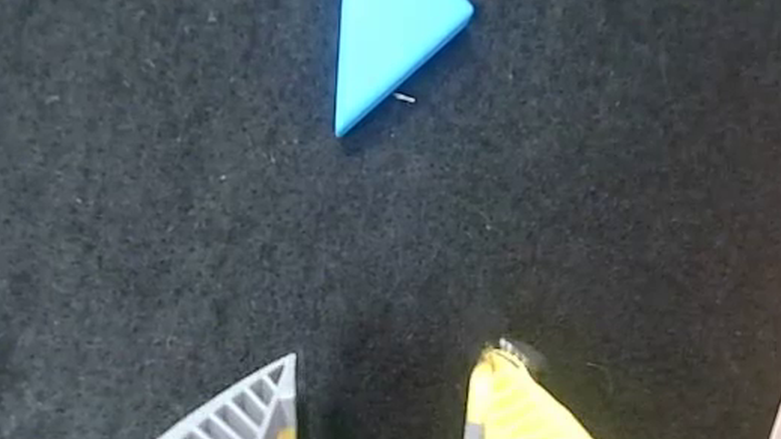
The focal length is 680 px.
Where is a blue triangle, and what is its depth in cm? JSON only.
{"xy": [390, 18], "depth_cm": 13.1}
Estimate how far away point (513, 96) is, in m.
0.137
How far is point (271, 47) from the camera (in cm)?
13.8
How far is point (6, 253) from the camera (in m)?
0.141
